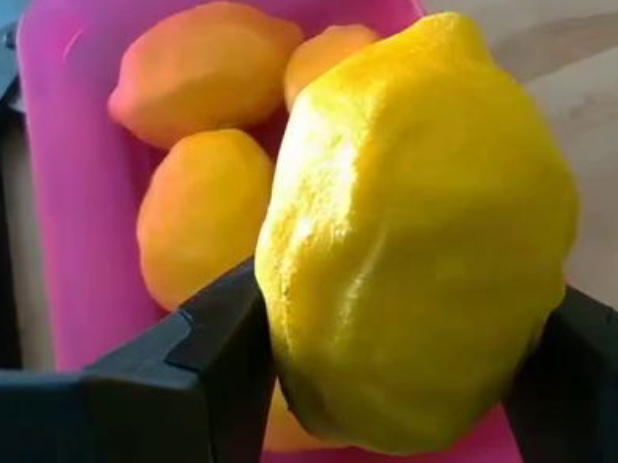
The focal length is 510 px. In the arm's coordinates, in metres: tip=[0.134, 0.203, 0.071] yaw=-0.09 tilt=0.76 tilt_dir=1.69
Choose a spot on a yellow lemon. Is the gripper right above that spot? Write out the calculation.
Yellow lemon: pixel (413, 236)
Where the gripper would land: (385, 272)
Gap right in the picture: about 0.009 m
Gap up in the picture: about -0.006 m (measured in the arm's xy plane; from this camera angle, the point appears above the landing spot)
Picture right, in the arm's axes = (cos(yaw), sin(yaw)) = (cos(-0.09), sin(-0.09)) = (0.996, -0.090)
Picture up, in the arm's axes = (-sin(yaw), cos(yaw)) = (0.090, 0.996)
Move = gap right * picture right + gap up * picture up = 0.009 * (0.996, -0.090) + (-0.006) * (0.090, 0.996) = (0.008, -0.007) m
New position = tip + move = (0.134, 0.203) + (0.008, -0.007) = (0.142, 0.196) m
Distance to move = sqrt(0.008^2 + (-0.007)^2) = 0.011 m
Lined up (within 0.02 m)? 0.011 < 0.02, so yes
